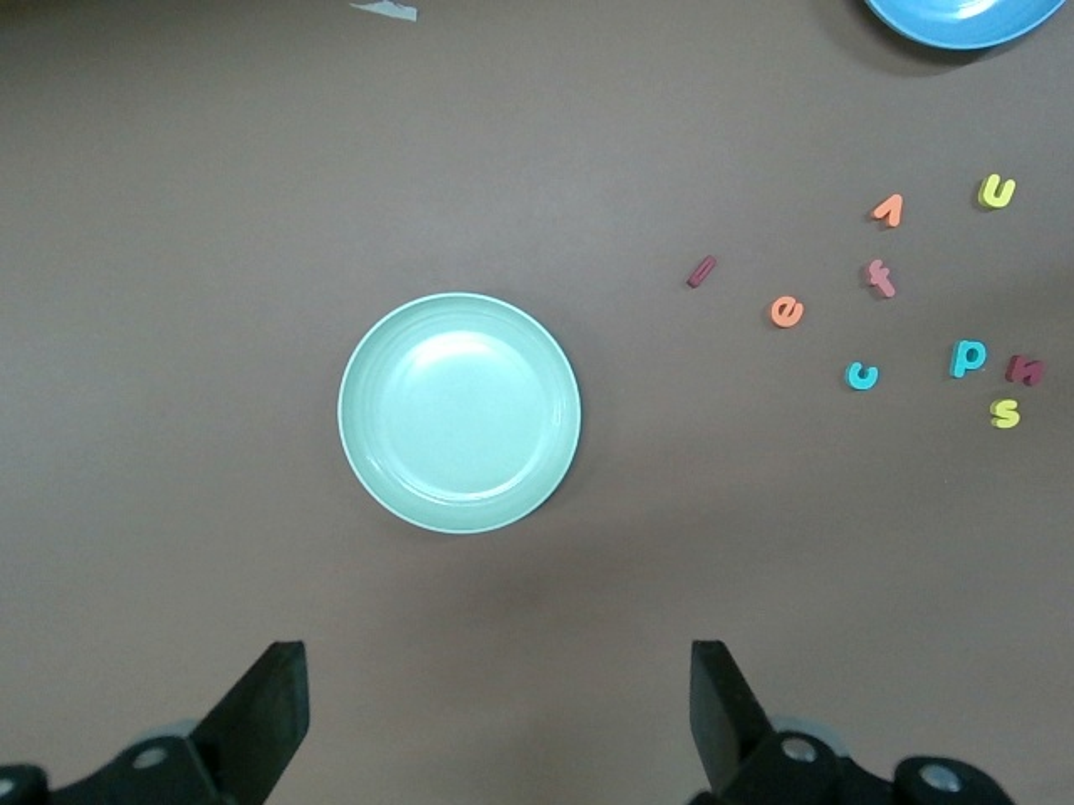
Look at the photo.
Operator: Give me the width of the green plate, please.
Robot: about 19.7 centimeters
